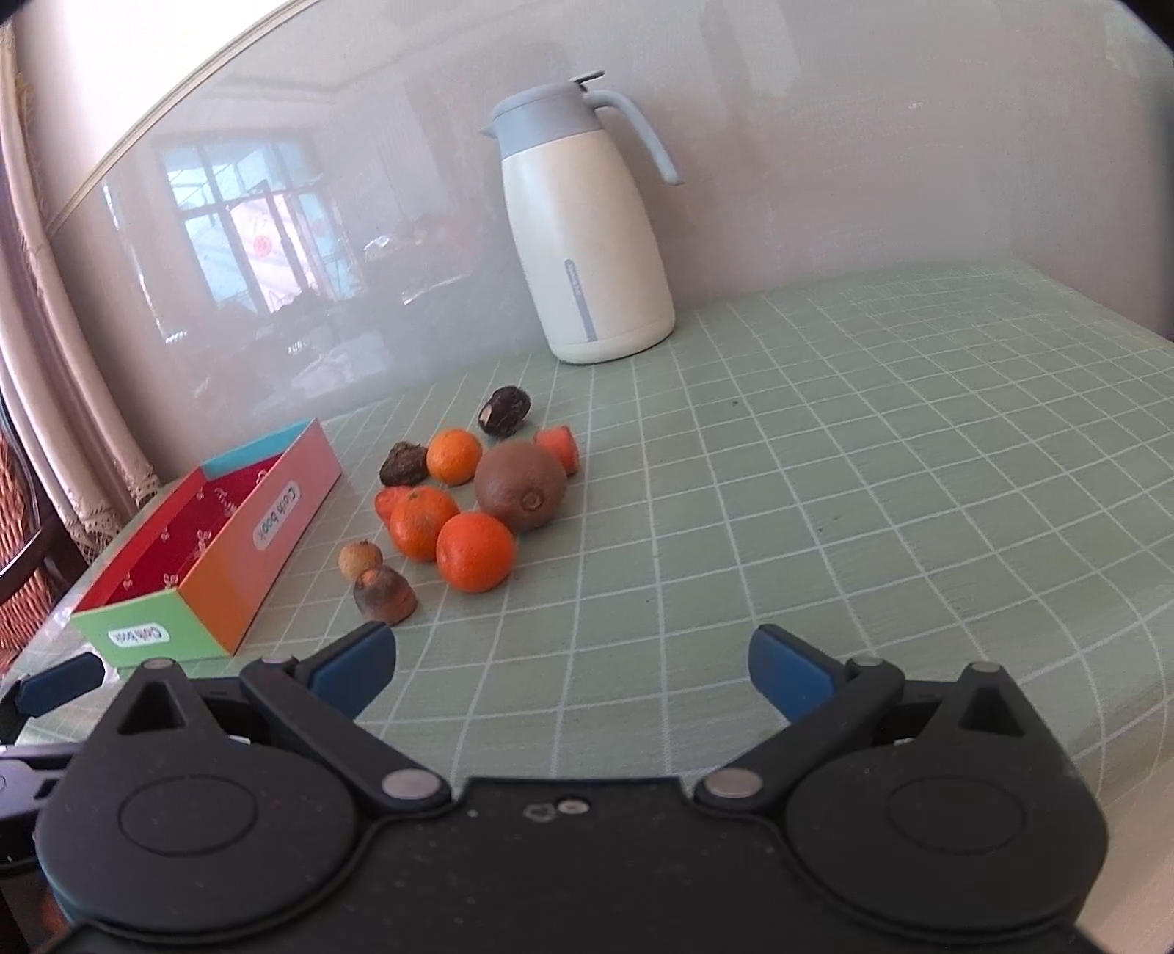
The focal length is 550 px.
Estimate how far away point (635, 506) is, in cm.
28.1
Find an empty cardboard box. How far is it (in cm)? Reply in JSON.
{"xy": [242, 555], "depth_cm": 30.3}
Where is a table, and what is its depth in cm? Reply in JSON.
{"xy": [916, 456], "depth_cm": 23.8}
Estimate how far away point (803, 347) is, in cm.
38.2
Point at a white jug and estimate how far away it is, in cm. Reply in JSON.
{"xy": [582, 219], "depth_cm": 40.6}
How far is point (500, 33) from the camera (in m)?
0.402
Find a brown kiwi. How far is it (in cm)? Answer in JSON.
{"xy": [520, 486], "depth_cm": 26.8}
